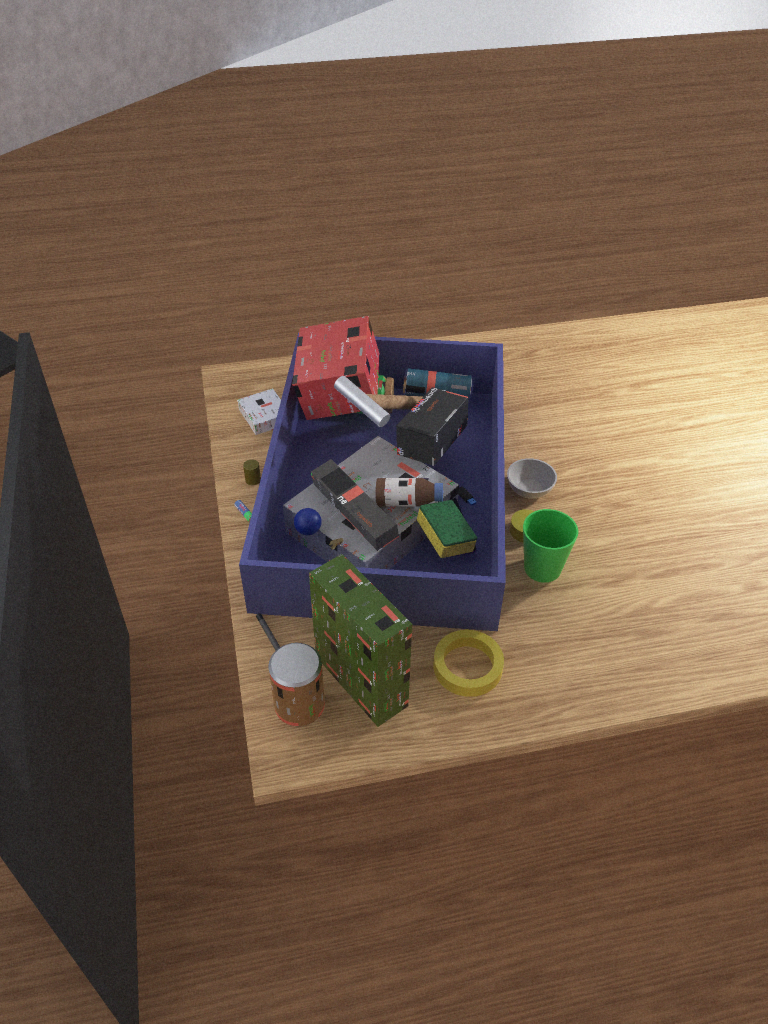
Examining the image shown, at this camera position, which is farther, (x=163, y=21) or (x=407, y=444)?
(x=163, y=21)

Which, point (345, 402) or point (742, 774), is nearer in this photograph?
point (345, 402)

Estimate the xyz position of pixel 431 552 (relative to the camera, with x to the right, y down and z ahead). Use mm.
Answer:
(81, 69, 1543)

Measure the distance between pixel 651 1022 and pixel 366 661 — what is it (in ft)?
3.849

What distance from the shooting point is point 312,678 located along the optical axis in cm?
124.4

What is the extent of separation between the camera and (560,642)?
1.420 metres

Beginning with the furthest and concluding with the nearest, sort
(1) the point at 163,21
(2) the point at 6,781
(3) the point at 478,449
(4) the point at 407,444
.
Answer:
1. (1) the point at 163,21
2. (3) the point at 478,449
3. (4) the point at 407,444
4. (2) the point at 6,781

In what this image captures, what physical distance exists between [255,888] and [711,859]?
1033 millimetres

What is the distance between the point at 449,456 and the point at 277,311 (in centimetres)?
205.7

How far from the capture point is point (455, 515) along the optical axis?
1.478m

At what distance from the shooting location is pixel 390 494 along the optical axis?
1.486 meters

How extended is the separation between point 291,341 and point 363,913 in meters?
2.125

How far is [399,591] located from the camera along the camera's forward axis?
4.536ft

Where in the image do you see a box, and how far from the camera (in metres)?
(355,505), 1.473 metres

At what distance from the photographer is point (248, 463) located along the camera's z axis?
1.640 meters

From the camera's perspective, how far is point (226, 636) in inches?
98.02

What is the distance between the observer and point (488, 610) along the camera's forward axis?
139.8cm

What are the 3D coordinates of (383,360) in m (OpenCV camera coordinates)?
(-0.001, -0.300, 1.801)
